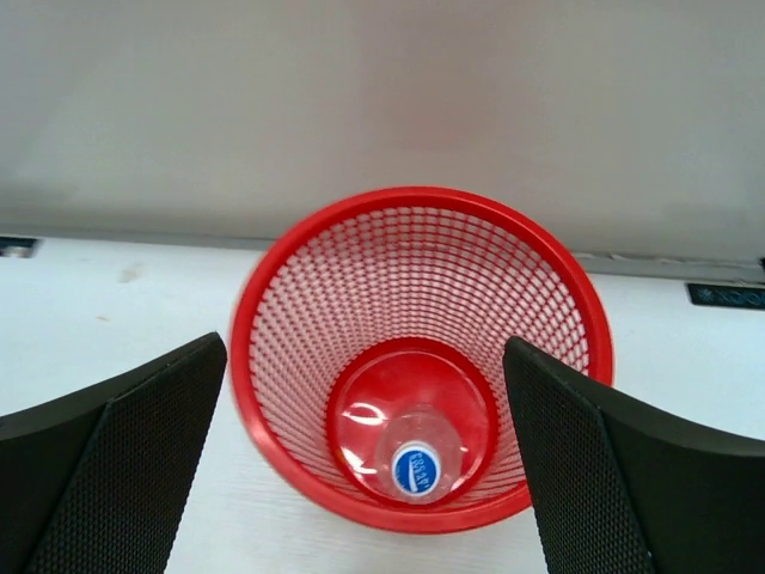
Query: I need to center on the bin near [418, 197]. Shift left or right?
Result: right
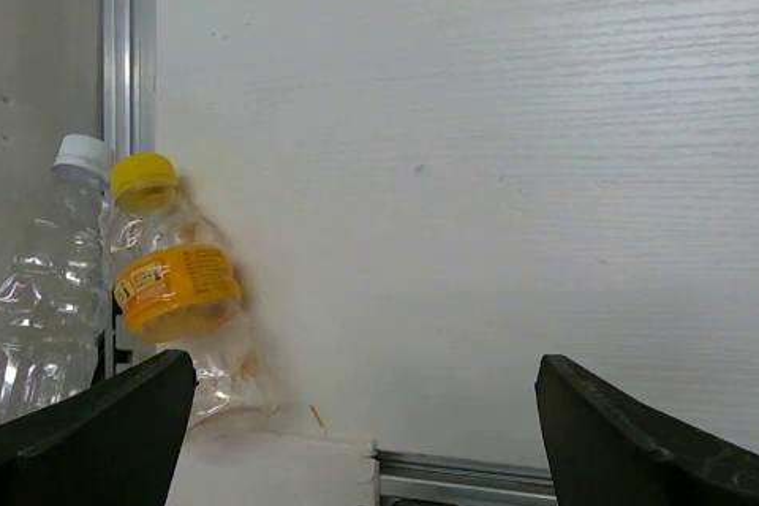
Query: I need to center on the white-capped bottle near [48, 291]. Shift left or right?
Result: left
